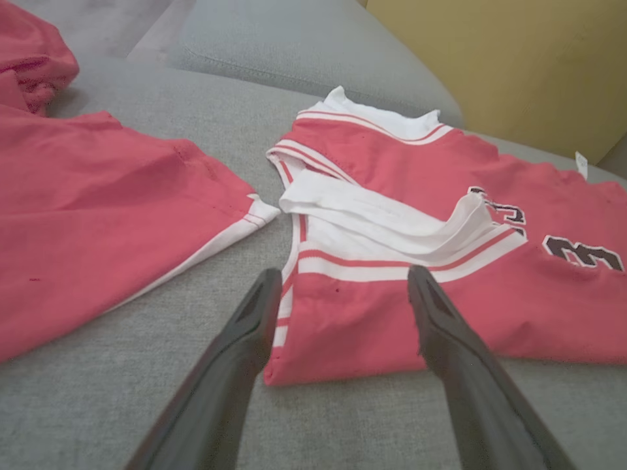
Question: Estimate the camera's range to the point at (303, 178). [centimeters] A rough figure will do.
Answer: roughly 21 centimeters

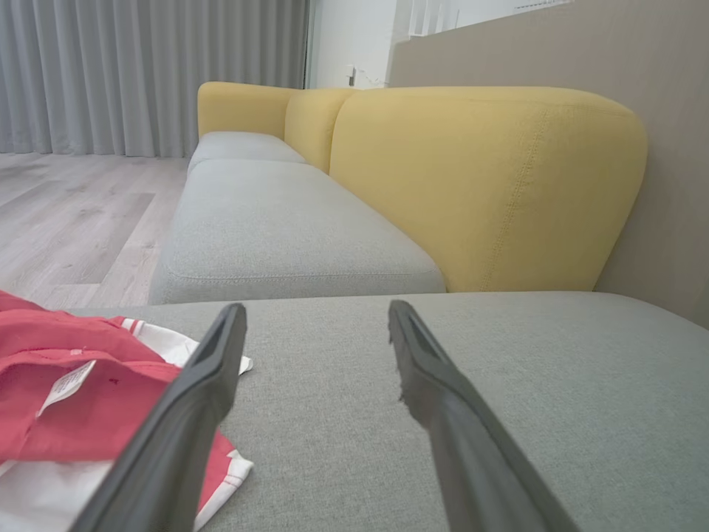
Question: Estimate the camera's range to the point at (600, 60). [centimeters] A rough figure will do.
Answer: roughly 84 centimeters

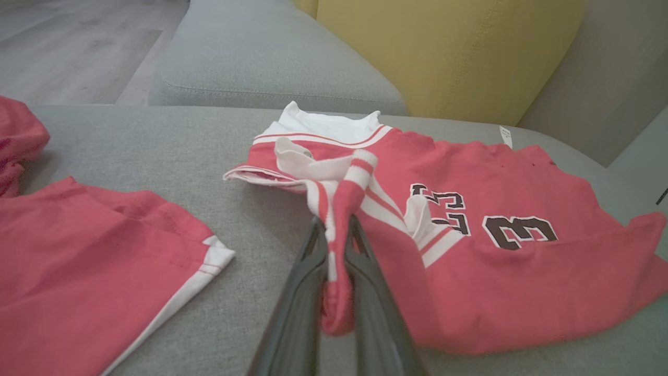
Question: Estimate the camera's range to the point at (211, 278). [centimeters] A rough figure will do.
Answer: roughly 14 centimeters

